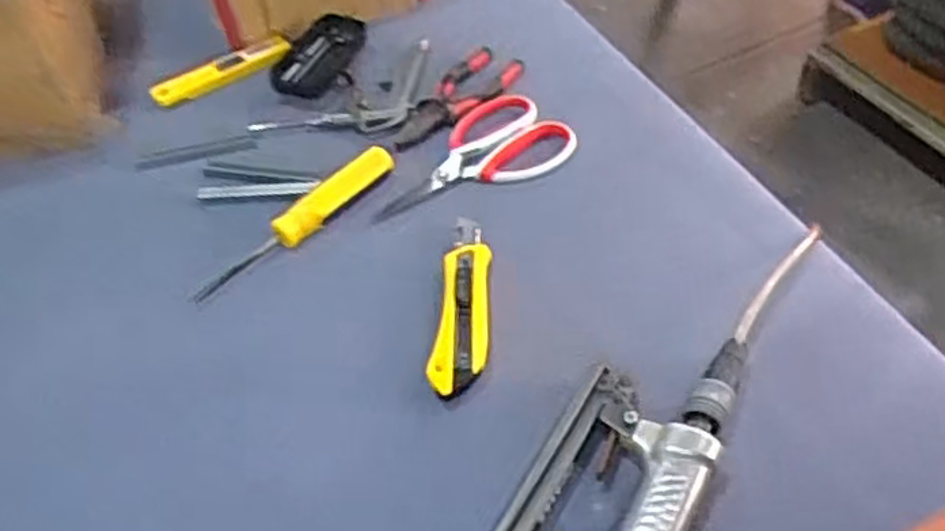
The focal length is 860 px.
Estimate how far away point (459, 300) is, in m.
0.61
